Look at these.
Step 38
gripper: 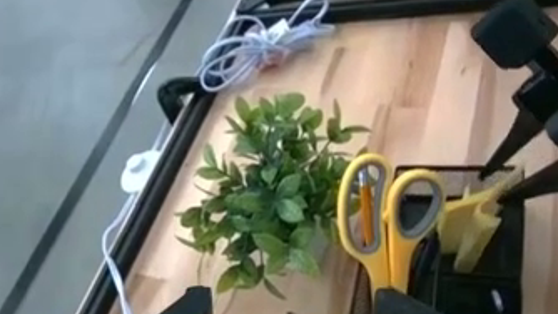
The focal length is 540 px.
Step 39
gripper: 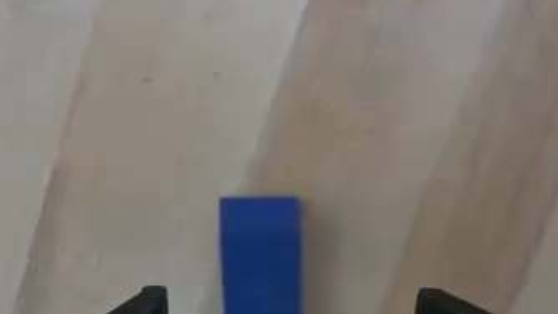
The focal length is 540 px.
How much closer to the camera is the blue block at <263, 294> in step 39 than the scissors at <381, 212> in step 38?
8.8 inches

